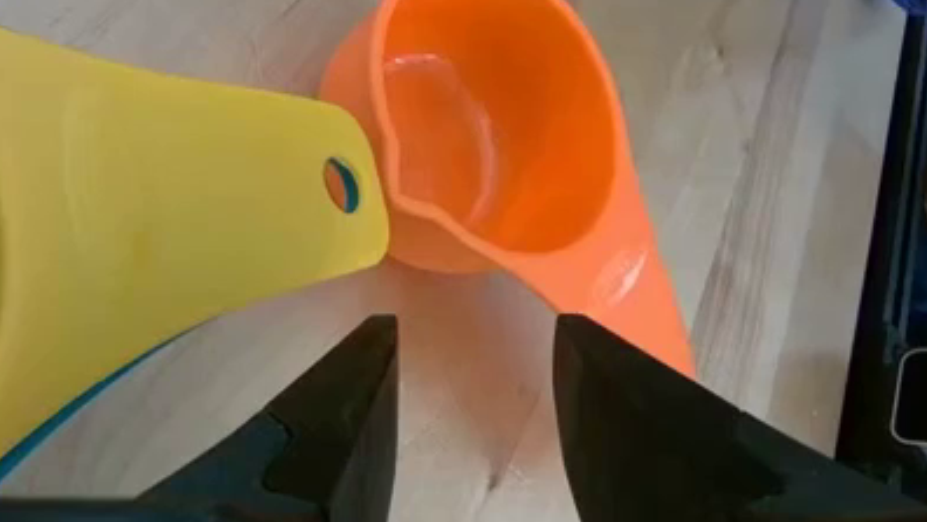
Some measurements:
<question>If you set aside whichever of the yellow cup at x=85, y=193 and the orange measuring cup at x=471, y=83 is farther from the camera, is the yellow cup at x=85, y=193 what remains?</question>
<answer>yes</answer>
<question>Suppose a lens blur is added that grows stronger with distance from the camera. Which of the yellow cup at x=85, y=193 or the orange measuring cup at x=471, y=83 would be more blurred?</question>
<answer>the orange measuring cup</answer>
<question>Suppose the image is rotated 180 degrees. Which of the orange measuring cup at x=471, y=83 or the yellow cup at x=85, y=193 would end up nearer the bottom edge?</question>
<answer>the orange measuring cup</answer>
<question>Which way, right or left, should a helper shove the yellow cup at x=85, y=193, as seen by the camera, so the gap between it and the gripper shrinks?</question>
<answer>right</answer>
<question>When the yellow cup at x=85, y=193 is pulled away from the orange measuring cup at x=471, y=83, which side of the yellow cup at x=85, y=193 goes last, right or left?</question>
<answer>right</answer>
